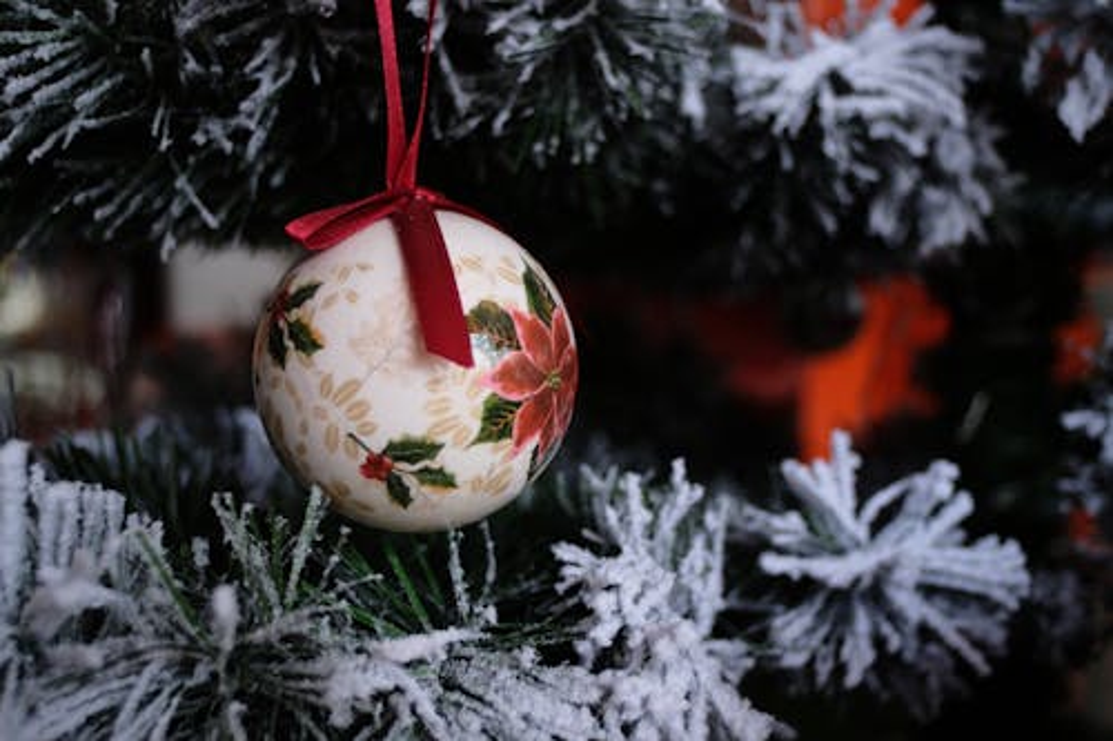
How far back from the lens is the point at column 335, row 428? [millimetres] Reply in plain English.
In camera coordinates, the point at column 335, row 428 has a depth of 324 mm.
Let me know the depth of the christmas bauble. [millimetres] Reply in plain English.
Along the camera's viewing axis, the christmas bauble is 322 mm out.
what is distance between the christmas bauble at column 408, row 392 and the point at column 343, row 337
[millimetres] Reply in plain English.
Between the christmas bauble at column 408, row 392 and the point at column 343, row 337, the distance is 20 mm.
